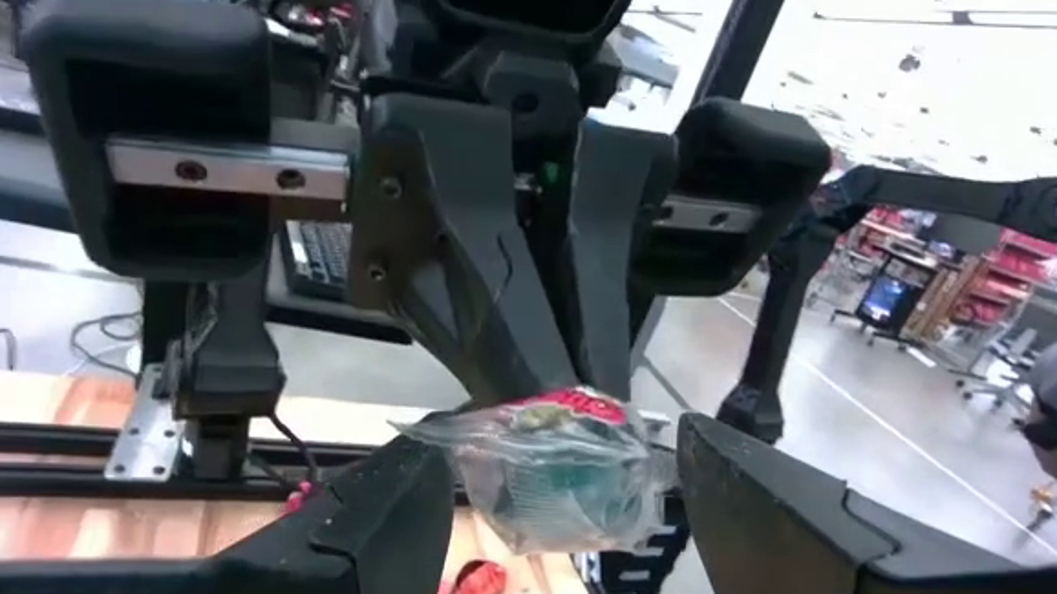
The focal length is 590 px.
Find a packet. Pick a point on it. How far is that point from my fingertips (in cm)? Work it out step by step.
Where the fingertips would meet: pixel (570, 438), depth ~ 11.0 cm
Packet: pixel (556, 477), depth ~ 9.1 cm
Ahead = object depth - fingertip depth = 9.1 - 11.0 = -1.9 cm
Right of the fingertips ~ -0.4 cm
Down from the fingertips ~ 0.3 cm
Straight-line distance = sqrt(ahead**2 + right**2 + down**2) = sqrt((-1.9)**2 + (-0.4)**2 + 0.3**2) = 2.0 cm
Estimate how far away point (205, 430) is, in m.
0.527
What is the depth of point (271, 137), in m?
0.135
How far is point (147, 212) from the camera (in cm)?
13.8
